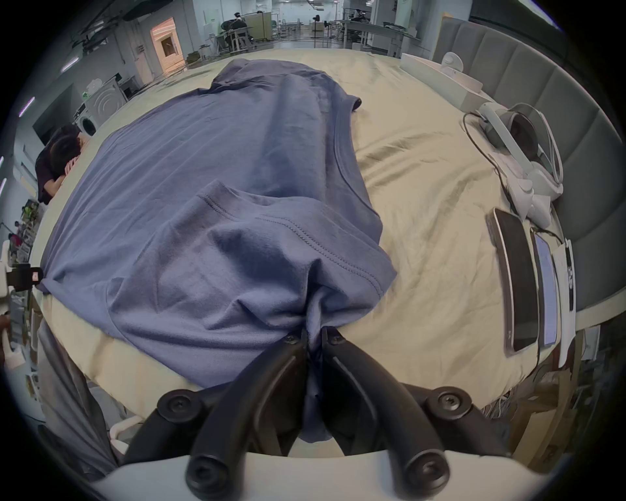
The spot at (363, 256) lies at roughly 0.114 m from the camera.
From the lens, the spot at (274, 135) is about 0.168 m away.
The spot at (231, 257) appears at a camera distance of 0.116 m.
